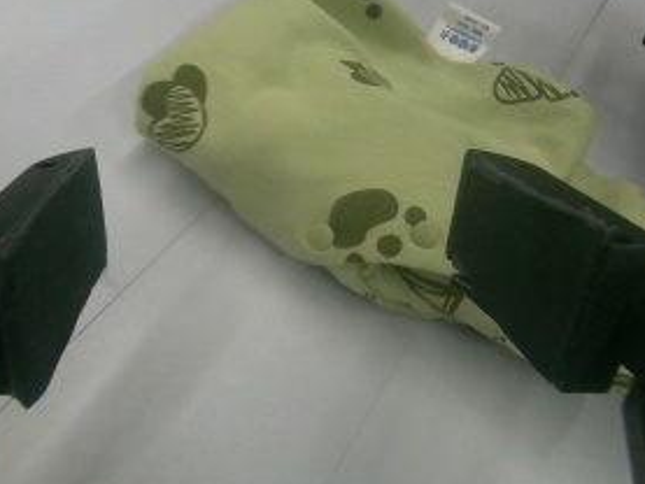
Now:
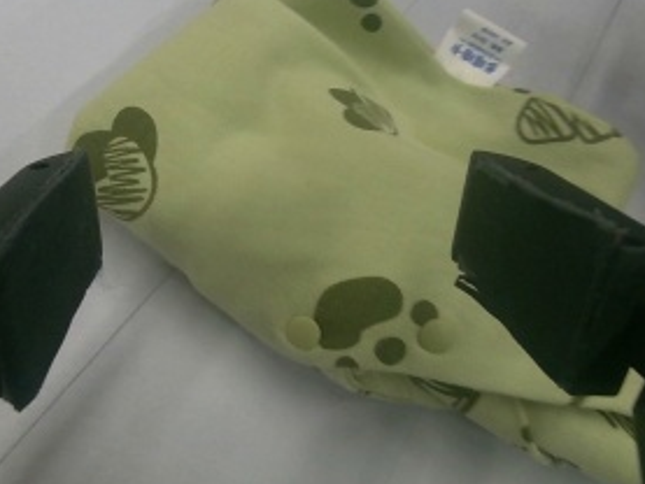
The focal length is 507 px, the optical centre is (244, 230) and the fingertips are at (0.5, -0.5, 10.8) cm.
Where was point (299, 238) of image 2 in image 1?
[317, 161]
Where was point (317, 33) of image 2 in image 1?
[330, 19]
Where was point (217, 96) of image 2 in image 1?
[252, 59]
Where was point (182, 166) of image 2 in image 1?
[226, 107]
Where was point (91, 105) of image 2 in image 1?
[157, 63]
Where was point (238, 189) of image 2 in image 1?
[269, 124]
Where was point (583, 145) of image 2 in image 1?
[548, 103]
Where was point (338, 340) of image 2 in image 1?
[348, 240]
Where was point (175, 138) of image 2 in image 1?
[221, 87]
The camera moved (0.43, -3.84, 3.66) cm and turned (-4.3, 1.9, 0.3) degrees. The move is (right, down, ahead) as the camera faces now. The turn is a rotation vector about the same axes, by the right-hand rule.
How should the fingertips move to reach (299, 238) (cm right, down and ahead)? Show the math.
Match in image 1: (317, 161)
Lens distortion: small
Corrected for the turn = (317, 161) rotated by (4.3, -1.9, -0.3) degrees = (300, 122)
Parallax in y = 122 - 238 = -116 px
Pixels from centre = 122 - 230 = -108 px
Depth = (focal length * move down - pixels from centre * move ahead) / parallax = (507 * (-3.84) - (-108) * 3.66) / (-116) = (-1946.88 - (-395.28)) / (-116) = -1551.6 / (-116) = 13.4 cm
Right of the camera = (x - centre x) * depth / focal length = (299 - 244) * 13.4 / 507 = 1.5 cm
Down from the camera = (y - centre y) * depth / focal length = (238 - 230) * 13.4 / 507 = 0.2 cm
From the fingertips = (right, down, depth) - fingertips = (1.5, 0.2, 13.4) - (0.5, -0.5, 10.8) = (1.0, 0.7, 2.6) cm
Is that point where the fingertips would close? no
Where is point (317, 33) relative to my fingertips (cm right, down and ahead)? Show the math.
Match in image 1: (330, 19)
Lens distortion: small
Corrected for the turn = (330, 19) rotated by (4.3, -1.9, -0.3) degrees = (314, -26)
Parallax in y = -26 - 33 = -59 px
Pixels from centre = -26 - 230 = -256 px
Depth = (focal length * move down - pixels from centre * move ahead) / parallax = (507 * (-3.84) - (-256) * 3.66) / (-59) = (-1946.88 - (-936.96)) / (-59) = -1009.92 / (-59) = 17.1 cm
Right of the camera = (x - centre x) * depth / focal length = (317 - 244) * 17.1 / 507 = 2.5 cm
Down from the camera = (y - centre y) * depth / focal length = (33 - 230) * 17.1 / 507 = -6.6 cm
From the fingertips = (right, down, depth) - fingertips = (2.5, -6.6, 17.1) - (0.5, -0.5, 10.8) = (2.0, -6.1, 6.3) cm
Is that point where the fingertips would close? no
